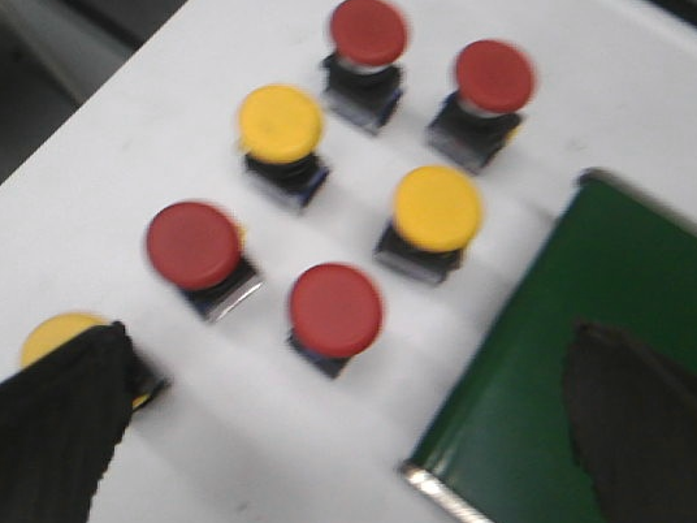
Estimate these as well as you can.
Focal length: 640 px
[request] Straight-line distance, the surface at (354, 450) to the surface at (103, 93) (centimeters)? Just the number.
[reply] 23.3
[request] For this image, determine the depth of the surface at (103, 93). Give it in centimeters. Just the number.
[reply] 35.1
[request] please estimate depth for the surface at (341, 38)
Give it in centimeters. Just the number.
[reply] 28.2
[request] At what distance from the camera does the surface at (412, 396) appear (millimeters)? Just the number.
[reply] 313
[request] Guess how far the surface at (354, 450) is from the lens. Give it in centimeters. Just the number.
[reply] 30.5
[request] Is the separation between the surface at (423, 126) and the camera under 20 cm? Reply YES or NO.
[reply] NO
